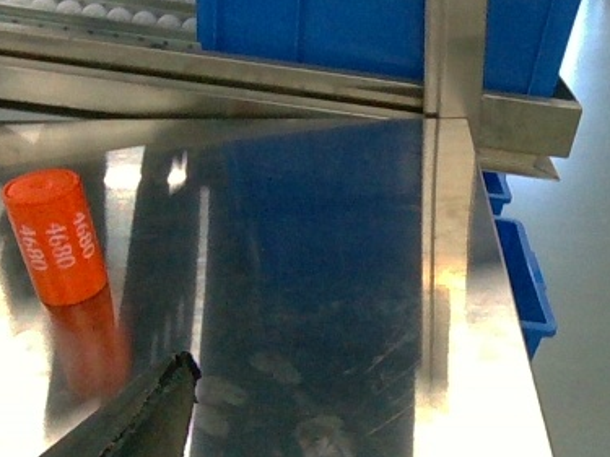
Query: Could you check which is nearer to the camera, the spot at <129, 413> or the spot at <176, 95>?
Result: The spot at <129, 413>.
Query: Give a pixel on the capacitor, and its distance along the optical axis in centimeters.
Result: <57, 236>, 44.7cm
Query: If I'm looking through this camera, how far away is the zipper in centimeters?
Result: Not in frame.
